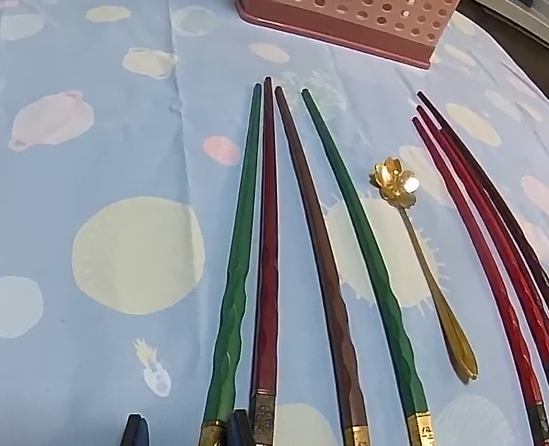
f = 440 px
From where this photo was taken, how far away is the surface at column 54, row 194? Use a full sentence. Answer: The estimated depth of the surface at column 54, row 194 from the camera is 6.4in.
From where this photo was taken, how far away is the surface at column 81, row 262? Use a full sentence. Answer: The estimated depth of the surface at column 81, row 262 from the camera is 5.7in.
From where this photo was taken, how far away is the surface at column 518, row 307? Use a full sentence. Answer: The estimated depth of the surface at column 518, row 307 from the camera is 8.1in.
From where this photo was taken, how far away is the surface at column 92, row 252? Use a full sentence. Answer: The estimated depth of the surface at column 92, row 252 from the camera is 5.9in.
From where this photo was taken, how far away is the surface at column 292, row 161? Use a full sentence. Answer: The estimated depth of the surface at column 292, row 161 from the camera is 8.6in.
